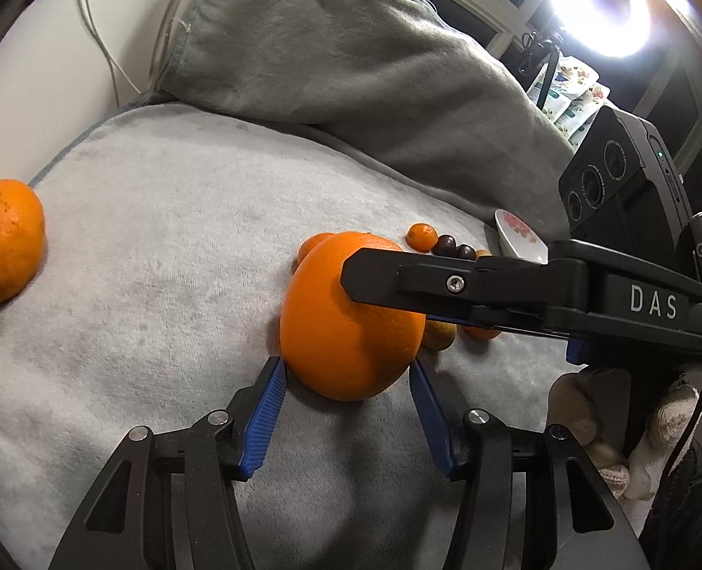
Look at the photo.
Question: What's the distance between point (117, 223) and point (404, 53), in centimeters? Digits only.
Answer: 29.5

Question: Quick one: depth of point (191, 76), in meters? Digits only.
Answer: 0.197

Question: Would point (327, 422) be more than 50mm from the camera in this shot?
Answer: yep

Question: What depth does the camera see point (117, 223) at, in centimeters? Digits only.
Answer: 12.5

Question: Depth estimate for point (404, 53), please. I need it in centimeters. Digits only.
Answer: 21.7

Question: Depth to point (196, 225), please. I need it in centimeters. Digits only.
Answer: 15.3

